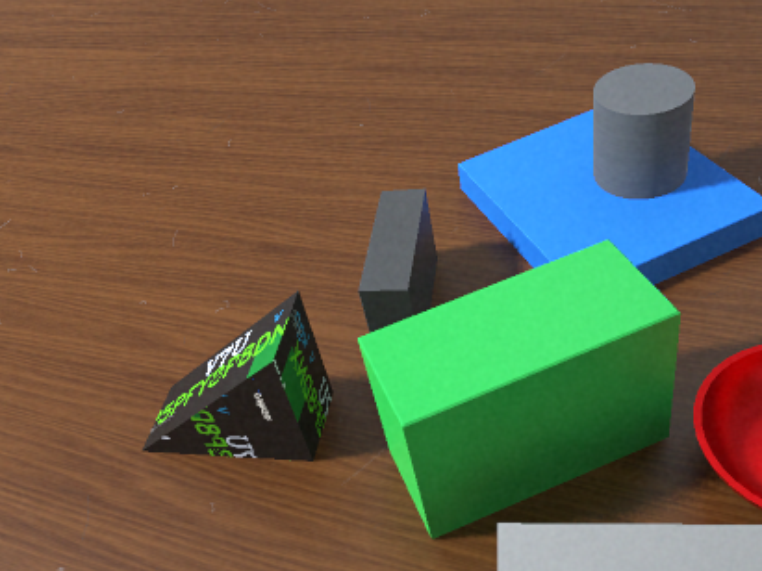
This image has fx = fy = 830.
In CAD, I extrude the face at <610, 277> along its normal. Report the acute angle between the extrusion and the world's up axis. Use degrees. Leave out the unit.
0
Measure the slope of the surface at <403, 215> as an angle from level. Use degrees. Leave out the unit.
0
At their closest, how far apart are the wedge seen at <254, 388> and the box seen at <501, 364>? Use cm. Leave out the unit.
3.6
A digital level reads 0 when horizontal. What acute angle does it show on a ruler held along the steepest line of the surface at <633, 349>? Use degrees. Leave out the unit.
90
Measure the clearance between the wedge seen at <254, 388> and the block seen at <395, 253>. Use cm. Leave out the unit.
2.9
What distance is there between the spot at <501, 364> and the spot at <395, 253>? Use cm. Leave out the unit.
11.7
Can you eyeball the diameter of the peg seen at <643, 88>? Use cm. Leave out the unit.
5.0
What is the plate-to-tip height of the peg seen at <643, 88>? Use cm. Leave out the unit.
5.3
